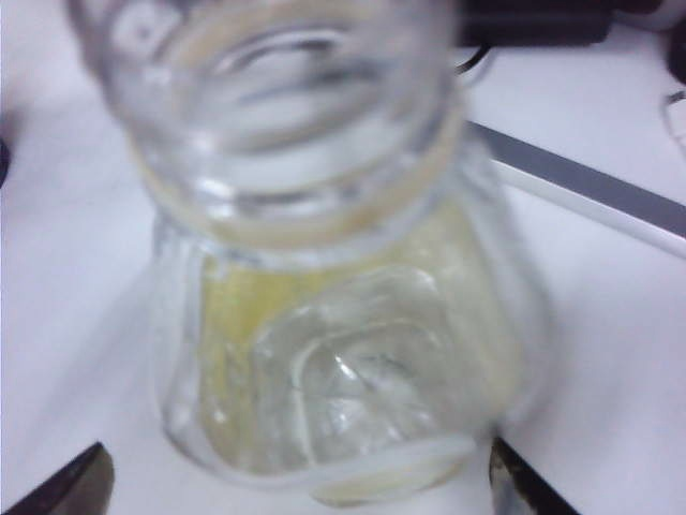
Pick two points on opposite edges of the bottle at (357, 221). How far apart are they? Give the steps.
True size ≈ 16.4 cm
Opposite edges: (152, 268), (501, 189)
Apparent size = √((501 − 152)² + (268 − 189)²) = 358 px
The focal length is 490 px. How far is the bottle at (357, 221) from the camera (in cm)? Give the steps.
Distance from the camera = focal length × true size / apparent size = 490 × 16.4 / 358 = 22.4 cm
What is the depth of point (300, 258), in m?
0.214
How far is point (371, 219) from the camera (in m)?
0.221
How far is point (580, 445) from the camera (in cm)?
17.4
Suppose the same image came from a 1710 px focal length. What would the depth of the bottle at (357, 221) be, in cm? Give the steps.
Distance from the camera = focal length × true size / apparent size = 1710 × 16.4 / 358 = 78.3 cm
